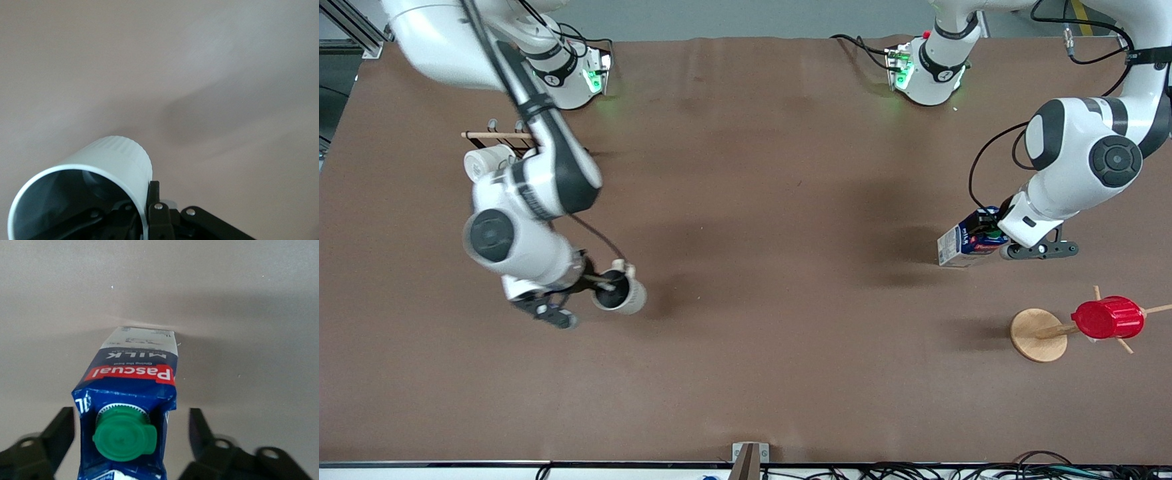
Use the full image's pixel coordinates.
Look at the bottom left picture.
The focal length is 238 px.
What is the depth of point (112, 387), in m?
0.139
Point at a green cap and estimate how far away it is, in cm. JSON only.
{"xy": [123, 436], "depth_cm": 13.0}
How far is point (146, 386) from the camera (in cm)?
14.2
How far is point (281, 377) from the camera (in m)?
0.325
